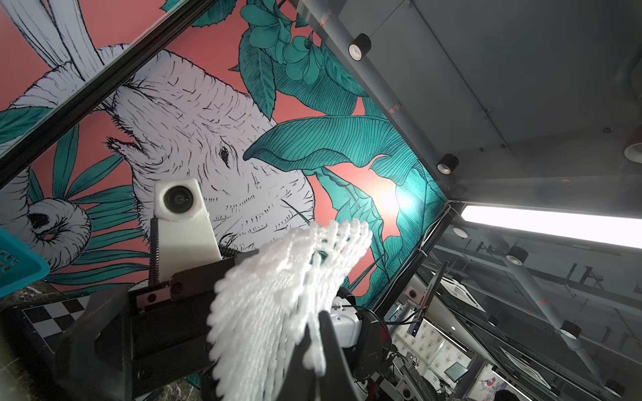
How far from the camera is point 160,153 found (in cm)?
62.0

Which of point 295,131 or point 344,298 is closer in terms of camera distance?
point 344,298

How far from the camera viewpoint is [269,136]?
0.685 m

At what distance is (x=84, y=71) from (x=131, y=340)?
0.684m

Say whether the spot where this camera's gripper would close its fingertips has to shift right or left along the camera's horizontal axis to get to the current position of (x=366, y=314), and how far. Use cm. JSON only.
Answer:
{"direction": "right", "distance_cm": 8.2}

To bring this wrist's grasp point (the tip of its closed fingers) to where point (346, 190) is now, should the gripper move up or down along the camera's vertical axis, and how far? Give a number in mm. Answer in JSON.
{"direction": "up", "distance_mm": 64}

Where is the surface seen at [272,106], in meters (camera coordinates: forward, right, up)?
(0.686, -0.132, 0.252)

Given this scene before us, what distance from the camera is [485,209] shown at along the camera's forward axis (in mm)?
710

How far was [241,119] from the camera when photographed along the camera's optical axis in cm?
66.7

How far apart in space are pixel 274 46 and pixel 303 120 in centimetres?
22.3

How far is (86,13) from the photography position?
1.489 ft

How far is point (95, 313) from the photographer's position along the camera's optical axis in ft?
0.444

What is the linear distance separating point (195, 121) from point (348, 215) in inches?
21.00

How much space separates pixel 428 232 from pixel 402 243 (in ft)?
0.358

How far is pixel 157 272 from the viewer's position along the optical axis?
15.9cm

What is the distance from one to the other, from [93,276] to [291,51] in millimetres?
803

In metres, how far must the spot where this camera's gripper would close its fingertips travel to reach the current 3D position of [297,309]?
0.009

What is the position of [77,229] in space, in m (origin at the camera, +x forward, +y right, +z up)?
(0.575, -0.609, -0.083)

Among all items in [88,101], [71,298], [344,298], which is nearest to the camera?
[344,298]

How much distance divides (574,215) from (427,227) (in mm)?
377

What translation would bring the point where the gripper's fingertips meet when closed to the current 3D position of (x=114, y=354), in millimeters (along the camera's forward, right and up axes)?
(40, -121, -40)

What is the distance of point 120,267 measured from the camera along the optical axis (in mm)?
599

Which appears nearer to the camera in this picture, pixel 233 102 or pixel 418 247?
pixel 233 102

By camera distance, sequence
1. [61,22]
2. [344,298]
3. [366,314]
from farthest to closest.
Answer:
[61,22] > [344,298] > [366,314]

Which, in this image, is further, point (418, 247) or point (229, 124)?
point (418, 247)

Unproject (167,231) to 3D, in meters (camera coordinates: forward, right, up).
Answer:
(0.167, -0.110, -0.026)

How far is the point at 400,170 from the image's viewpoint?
0.797 metres
